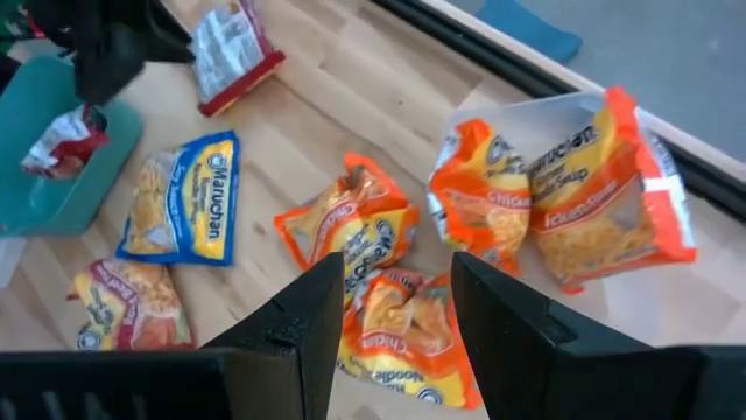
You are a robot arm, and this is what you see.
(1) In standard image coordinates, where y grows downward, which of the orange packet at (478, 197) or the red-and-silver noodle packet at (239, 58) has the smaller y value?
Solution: The red-and-silver noodle packet.
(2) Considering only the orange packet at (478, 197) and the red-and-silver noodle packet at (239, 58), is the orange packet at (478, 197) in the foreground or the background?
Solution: The foreground.
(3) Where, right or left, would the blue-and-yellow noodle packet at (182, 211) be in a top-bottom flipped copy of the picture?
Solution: Left.
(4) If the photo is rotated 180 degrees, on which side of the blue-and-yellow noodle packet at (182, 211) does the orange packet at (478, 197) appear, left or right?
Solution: Left.
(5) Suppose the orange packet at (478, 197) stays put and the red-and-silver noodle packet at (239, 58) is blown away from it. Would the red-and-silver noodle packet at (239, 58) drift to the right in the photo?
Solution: No.
